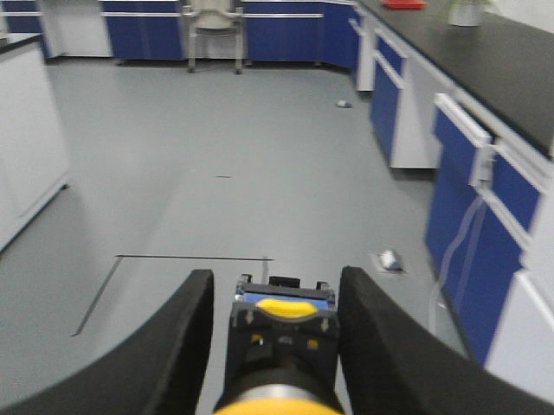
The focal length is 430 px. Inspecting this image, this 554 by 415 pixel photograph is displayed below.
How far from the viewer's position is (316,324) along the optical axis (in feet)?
0.36

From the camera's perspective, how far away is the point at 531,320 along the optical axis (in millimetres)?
667

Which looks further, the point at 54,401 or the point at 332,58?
the point at 332,58

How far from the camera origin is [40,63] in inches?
79.54

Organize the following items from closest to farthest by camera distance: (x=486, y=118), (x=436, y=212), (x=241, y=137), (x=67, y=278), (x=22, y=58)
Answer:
(x=486, y=118) < (x=436, y=212) < (x=67, y=278) < (x=22, y=58) < (x=241, y=137)

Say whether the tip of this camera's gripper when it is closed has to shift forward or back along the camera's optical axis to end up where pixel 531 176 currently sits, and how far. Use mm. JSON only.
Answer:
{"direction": "forward", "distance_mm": 805}

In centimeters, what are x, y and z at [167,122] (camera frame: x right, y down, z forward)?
(-80.1, -53.4, 317.6)

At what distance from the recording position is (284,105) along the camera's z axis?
3.52m

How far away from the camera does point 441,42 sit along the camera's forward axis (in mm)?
1754

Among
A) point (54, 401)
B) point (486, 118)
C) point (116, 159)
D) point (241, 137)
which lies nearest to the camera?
point (54, 401)

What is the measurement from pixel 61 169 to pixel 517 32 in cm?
226.5

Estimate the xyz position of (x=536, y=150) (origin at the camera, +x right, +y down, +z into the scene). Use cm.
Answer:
(52.2, -9.0, 87.0)

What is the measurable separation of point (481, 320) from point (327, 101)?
2631 mm

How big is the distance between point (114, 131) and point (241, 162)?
103.7 cm

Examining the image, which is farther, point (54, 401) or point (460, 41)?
point (460, 41)

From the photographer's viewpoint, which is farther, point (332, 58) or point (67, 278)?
point (332, 58)

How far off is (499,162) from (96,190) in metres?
1.92

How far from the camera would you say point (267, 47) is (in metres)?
4.49

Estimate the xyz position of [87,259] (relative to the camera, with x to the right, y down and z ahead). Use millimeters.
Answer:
(-766, 266, 1761)

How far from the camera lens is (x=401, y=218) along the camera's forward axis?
6.680 ft

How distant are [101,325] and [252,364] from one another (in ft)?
4.98

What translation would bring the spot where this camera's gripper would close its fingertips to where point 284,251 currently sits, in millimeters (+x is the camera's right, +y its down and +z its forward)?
(35, 211, 1695)

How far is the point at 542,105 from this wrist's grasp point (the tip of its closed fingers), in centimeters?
114.5

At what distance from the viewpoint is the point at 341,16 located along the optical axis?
4099mm

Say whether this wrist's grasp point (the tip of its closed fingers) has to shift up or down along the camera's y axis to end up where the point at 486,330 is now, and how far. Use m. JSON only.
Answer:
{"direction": "down", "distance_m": 0.342}

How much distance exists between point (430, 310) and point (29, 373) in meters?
1.30

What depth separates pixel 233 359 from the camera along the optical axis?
0.360 feet
